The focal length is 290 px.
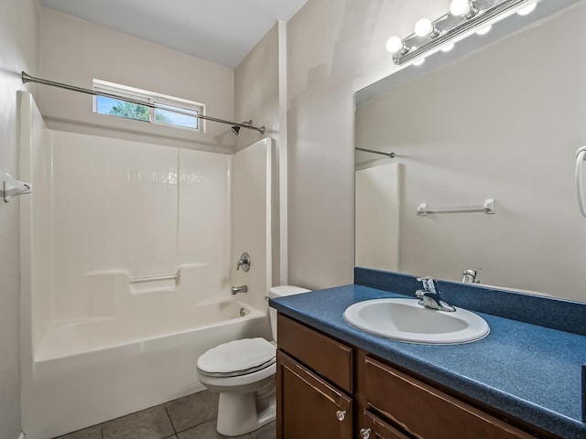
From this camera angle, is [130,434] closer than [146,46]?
Yes

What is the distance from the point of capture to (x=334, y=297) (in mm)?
1317

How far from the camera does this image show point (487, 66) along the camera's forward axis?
1.12 meters

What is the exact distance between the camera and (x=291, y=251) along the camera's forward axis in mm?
2264

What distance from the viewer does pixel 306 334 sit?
1092 mm

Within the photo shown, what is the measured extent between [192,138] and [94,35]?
1.10 meters

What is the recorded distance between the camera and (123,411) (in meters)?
1.80

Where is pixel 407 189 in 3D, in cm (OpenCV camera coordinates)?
(56, -15, 142)

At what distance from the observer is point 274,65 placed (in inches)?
93.3

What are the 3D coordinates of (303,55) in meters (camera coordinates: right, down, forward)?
(0.08, -1.20, 2.11)

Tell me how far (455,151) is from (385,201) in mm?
405

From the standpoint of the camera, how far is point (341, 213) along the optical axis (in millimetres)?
1775

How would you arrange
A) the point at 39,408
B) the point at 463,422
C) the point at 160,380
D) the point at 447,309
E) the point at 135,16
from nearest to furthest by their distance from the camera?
the point at 463,422 < the point at 447,309 < the point at 39,408 < the point at 160,380 < the point at 135,16

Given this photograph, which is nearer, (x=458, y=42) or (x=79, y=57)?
(x=458, y=42)

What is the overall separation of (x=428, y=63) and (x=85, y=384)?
252cm

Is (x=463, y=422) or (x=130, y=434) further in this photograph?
(x=130, y=434)

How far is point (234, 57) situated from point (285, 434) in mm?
3074

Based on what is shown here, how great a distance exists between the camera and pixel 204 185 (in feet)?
9.49

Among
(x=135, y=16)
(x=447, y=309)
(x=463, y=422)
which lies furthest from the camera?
(x=135, y=16)

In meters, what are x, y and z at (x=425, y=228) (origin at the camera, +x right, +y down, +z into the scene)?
(0.61, 0.04, 1.34)

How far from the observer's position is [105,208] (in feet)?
7.99

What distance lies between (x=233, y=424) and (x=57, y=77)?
9.32 ft

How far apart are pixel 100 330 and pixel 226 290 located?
1087 millimetres
